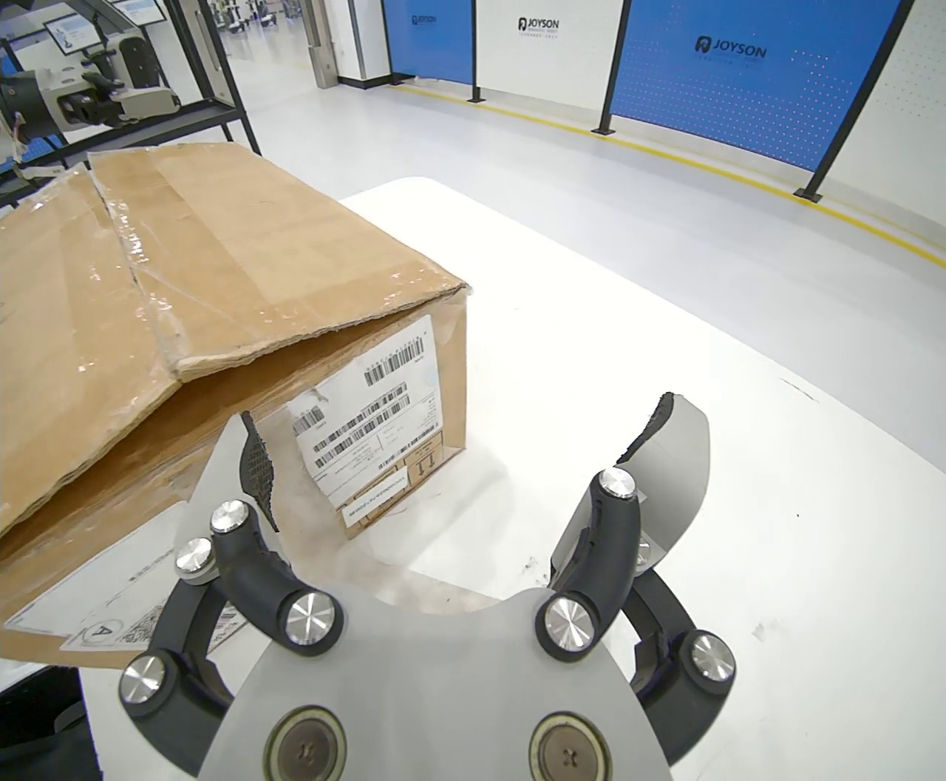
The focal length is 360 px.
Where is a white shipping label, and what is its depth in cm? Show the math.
Position in the image: (375, 407)
Endpoints: (304, 461), (438, 373)
Apparent size = √((438 - 304)² + (461 - 373)²) = 160 px
Physical size ≈ 7.9 cm
Distance from the camera = focal length · physical size / apparent size = 360 · 7.9 / 160 = 17.8 cm
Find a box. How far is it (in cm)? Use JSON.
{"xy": [175, 288], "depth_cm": 15.2}
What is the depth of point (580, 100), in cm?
255.9
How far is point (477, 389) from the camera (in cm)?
32.4
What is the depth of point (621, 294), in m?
0.396
